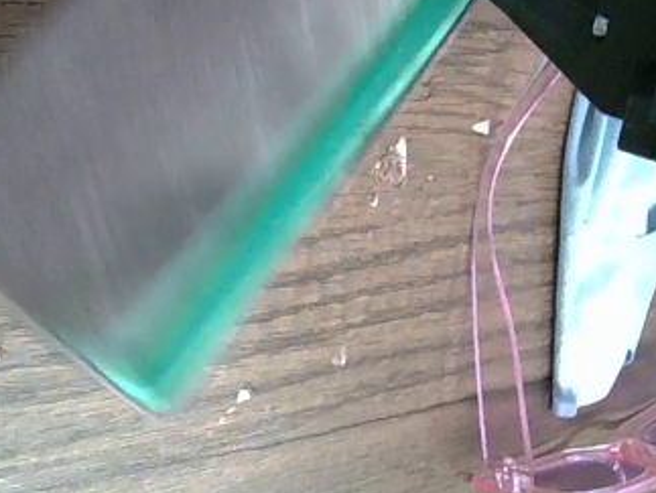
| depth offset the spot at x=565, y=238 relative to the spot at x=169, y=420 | 8.6 cm |
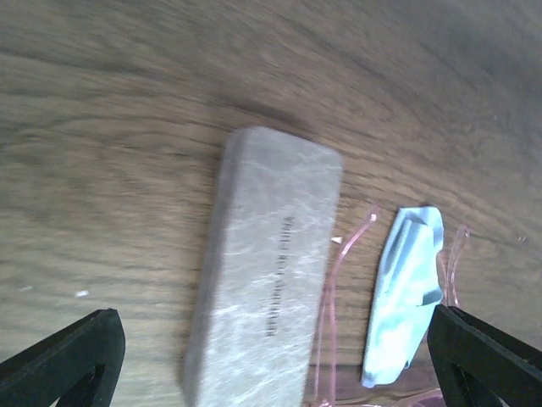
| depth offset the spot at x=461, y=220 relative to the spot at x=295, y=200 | 11.8 cm |
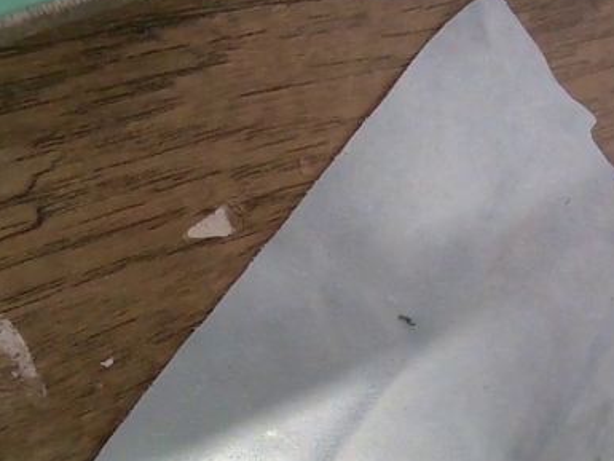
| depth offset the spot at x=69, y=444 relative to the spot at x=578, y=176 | -4.9 cm |
